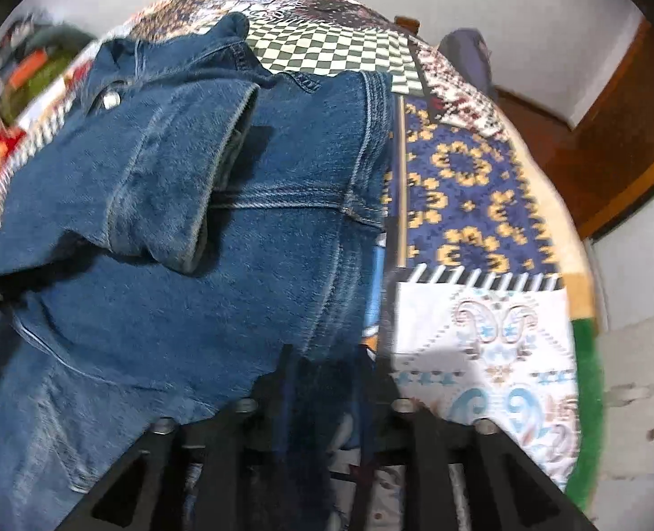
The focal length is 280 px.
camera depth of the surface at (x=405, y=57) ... 0.240 m.
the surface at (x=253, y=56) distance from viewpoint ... 0.187 m.
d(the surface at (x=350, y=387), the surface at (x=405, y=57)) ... 0.328 m.
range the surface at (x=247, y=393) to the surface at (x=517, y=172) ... 0.224 m.
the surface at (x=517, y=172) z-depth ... 0.163 m.
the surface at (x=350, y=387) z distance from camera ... 0.113 m.
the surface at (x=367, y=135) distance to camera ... 0.134 m.
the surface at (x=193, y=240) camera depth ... 0.112 m.
